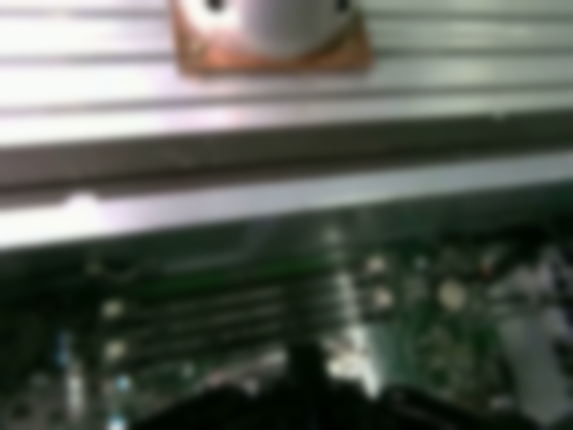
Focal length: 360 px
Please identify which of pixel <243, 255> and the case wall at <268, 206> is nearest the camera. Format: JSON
{"answer": "case wall at <268, 206>"}
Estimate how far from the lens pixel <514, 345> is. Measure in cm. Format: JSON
{"answer_cm": 25.0}
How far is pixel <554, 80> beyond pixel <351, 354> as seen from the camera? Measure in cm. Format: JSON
{"answer_cm": 12.4}
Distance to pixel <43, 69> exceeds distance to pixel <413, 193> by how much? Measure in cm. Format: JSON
{"answer_cm": 16.8}
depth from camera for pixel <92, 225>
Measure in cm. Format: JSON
{"answer_cm": 6.3}
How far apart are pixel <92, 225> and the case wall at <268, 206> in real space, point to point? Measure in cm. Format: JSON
{"answer_cm": 3.2}
